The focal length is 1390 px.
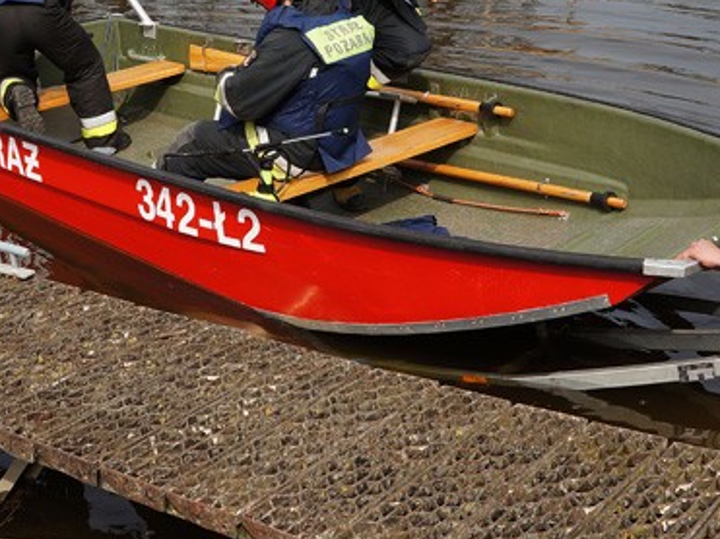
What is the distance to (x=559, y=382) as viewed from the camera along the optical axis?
5.85m

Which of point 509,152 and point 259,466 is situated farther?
point 509,152

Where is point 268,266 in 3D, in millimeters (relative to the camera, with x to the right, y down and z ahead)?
(-420, -15, 6487)

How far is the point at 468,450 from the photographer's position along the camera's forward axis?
442 centimetres

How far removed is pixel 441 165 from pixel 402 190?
0.89ft

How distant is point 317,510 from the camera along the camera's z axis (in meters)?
4.15

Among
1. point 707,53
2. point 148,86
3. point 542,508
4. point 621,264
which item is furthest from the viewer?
point 707,53

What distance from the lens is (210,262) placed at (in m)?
6.83

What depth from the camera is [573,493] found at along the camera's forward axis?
4.15 metres

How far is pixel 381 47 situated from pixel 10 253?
2.59m

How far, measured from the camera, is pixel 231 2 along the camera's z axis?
12521mm

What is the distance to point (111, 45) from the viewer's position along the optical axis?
9490mm

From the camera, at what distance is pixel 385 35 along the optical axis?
7673 millimetres

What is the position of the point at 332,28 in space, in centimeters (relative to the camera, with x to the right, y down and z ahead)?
(-13, -113, 647)

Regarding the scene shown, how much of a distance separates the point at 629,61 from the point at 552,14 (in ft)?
5.53

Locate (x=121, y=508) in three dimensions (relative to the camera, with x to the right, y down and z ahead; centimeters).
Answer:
(-88, 88, 524)

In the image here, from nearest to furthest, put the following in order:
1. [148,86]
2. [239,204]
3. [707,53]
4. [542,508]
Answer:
[542,508] → [239,204] → [148,86] → [707,53]

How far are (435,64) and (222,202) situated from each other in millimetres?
4644

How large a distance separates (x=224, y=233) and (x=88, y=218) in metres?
1.22

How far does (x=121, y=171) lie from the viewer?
6.88m

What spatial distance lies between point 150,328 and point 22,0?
3032 mm
